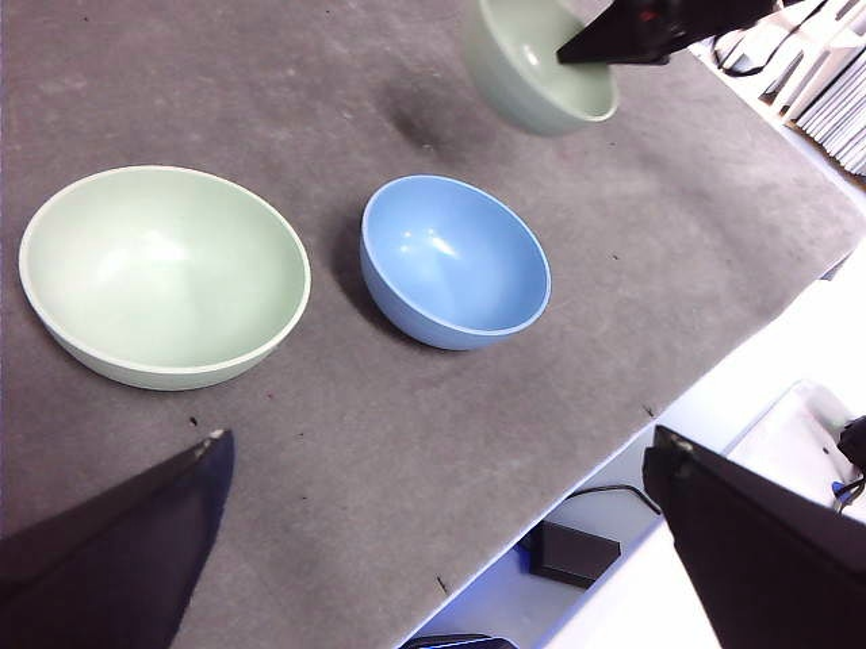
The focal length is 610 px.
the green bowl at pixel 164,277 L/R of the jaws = Left
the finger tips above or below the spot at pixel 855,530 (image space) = Above
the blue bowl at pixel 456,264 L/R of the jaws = Right
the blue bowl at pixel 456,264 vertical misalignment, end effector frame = Down by 5.0 centimeters
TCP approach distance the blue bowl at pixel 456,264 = 34.5 centimeters
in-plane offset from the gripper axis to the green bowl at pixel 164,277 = Left by 16.8 centimeters, down by 3.2 centimeters
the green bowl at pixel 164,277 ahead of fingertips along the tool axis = 24.3 centimeters
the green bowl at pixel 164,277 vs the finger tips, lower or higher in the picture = Higher
